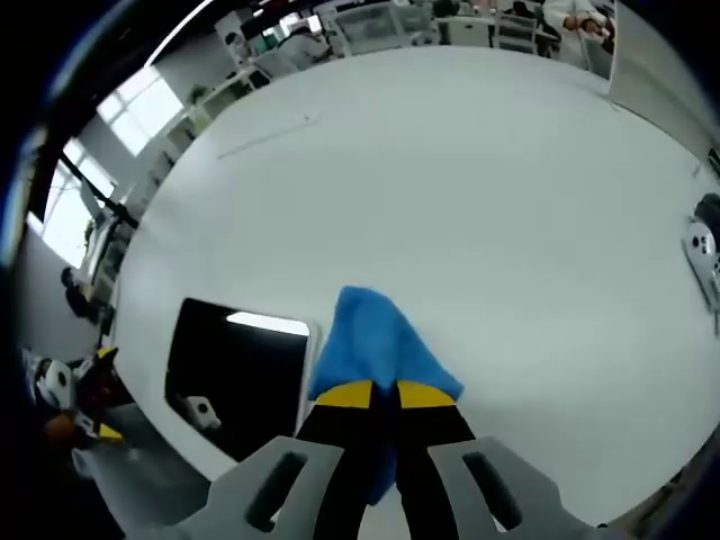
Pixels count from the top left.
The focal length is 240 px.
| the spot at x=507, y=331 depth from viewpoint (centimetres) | 16 |
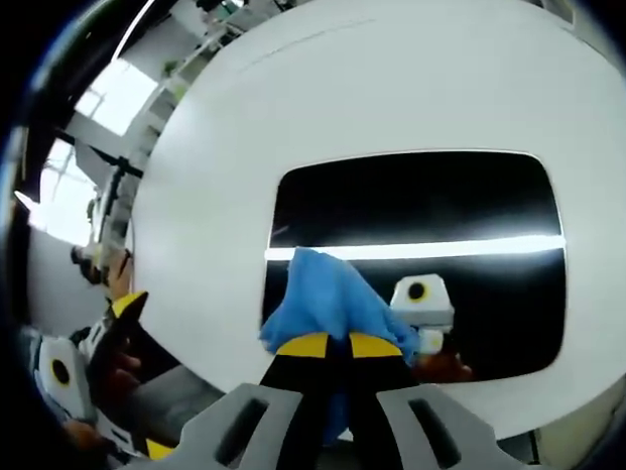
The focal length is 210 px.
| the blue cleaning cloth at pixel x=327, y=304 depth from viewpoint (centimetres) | 11 |
